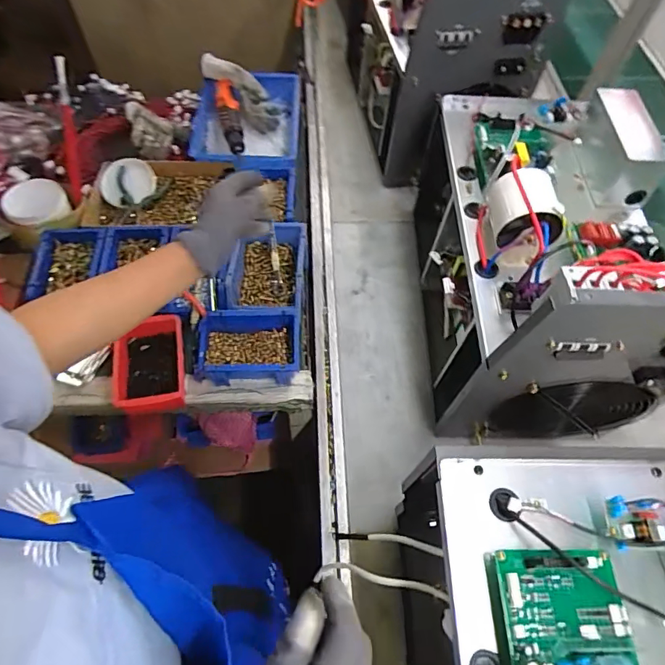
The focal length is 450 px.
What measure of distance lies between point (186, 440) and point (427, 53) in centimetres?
88.1

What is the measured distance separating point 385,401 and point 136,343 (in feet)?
1.357

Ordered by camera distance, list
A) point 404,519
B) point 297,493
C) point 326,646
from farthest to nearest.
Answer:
point 297,493 > point 404,519 > point 326,646

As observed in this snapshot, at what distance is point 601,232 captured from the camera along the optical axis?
0.555 meters

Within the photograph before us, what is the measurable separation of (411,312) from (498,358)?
1.135 ft

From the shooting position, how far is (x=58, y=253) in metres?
0.769

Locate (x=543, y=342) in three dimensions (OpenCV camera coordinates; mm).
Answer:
(208, 9, 449)

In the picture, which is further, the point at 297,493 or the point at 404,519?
the point at 297,493

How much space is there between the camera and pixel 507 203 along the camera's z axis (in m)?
0.541

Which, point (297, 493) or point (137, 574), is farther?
point (297, 493)

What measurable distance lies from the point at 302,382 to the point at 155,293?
30.0 cm

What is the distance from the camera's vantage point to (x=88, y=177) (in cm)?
93.2

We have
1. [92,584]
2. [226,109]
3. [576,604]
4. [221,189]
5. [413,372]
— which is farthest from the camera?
[226,109]

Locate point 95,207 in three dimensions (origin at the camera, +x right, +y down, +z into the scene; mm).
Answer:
(-447, -236, 860)

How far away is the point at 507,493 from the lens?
434 mm

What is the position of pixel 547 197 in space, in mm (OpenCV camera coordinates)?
(246, -155, 521)

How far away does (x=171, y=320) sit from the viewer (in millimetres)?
727

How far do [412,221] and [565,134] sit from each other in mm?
321

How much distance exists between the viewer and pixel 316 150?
104.4cm

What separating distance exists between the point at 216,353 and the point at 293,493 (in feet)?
1.510

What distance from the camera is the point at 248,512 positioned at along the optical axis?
1.026 metres

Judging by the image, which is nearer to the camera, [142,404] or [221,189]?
[221,189]

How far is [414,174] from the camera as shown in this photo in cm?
96.0
